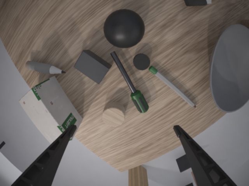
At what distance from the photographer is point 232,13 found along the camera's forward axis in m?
0.141

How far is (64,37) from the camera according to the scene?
0.176m

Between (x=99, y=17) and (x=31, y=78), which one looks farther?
(x=31, y=78)

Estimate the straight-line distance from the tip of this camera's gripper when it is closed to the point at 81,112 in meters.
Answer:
0.147

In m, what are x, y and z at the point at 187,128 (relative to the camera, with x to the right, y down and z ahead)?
(0.145, 0.083, 0.244)

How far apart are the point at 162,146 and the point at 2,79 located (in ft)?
6.643

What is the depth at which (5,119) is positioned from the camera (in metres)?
1.329

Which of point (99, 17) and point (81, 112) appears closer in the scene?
point (99, 17)

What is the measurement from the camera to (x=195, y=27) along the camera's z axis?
0.539ft

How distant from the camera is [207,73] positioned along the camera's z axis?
195 mm

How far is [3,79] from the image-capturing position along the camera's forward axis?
106.1 centimetres

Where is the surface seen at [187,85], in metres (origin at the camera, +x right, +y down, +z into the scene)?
(0.120, -0.014, 0.206)

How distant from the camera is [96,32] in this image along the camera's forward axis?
175 millimetres

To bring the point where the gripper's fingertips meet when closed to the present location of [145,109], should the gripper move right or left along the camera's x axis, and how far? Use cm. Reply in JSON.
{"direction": "right", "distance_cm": 3.5}

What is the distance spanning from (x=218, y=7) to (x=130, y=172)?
6.034ft

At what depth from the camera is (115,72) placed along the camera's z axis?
200 mm

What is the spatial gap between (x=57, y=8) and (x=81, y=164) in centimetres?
198.9

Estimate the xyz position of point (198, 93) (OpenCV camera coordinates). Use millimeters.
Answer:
(152, 0, 211)

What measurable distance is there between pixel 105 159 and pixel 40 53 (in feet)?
0.980

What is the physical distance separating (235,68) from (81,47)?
321 mm

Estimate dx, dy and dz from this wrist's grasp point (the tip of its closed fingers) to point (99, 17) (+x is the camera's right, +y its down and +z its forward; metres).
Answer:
(-0.041, -0.159, 0.052)

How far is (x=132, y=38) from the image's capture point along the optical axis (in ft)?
0.438

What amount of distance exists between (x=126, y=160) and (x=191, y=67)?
0.274 metres
